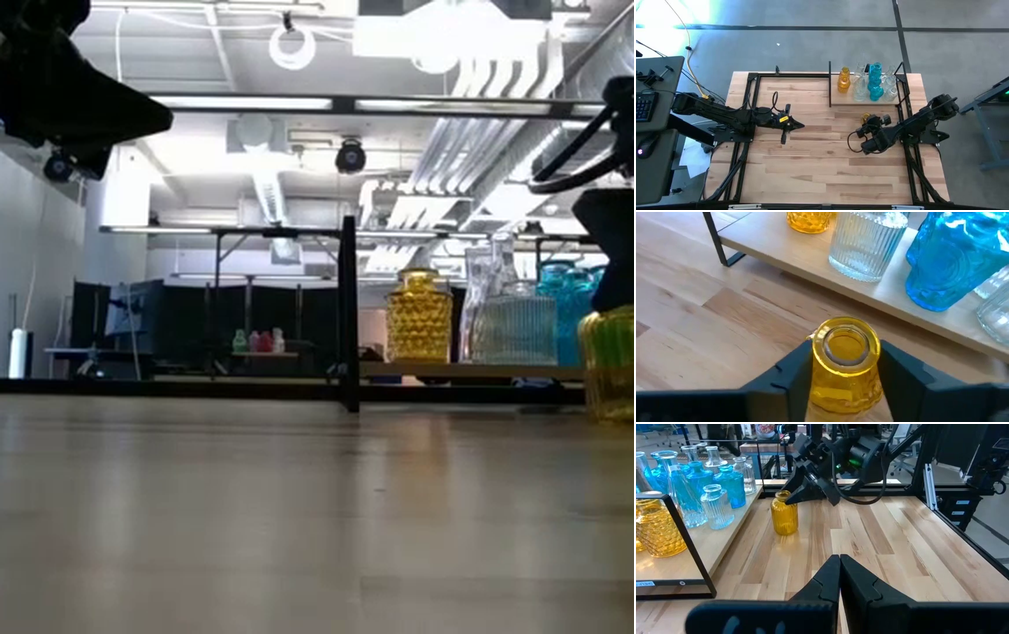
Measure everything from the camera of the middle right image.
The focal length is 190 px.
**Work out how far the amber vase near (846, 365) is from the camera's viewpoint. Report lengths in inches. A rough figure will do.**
4 in

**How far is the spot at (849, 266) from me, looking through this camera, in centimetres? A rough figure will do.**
21 cm

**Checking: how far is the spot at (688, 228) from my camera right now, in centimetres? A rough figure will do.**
29 cm

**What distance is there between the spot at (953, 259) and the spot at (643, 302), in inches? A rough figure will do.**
12 in

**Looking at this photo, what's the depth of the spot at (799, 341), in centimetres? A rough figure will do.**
21 cm

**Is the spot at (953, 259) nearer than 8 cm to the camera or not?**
no

